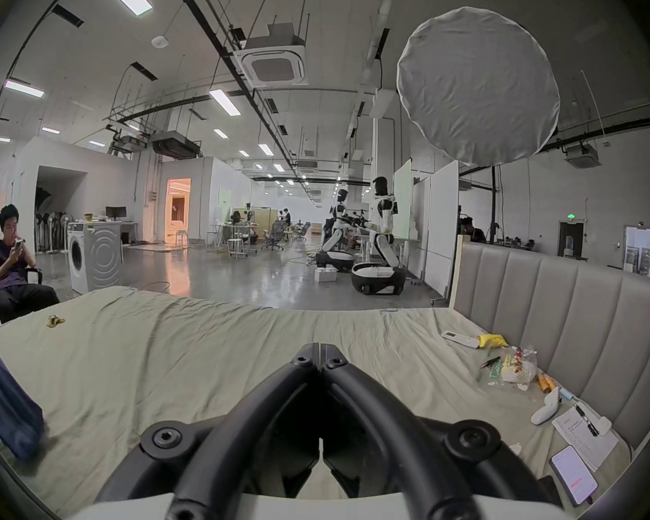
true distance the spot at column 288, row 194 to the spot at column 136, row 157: 19.0 feet
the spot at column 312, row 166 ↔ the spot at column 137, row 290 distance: 24.3 feet
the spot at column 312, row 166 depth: 24.4 feet
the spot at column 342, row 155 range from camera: 25.7 feet
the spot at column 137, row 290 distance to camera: 3.1 feet
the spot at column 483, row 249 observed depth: 2.7 feet
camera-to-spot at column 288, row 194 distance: 24.0 feet
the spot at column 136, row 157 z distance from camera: 17.4 feet
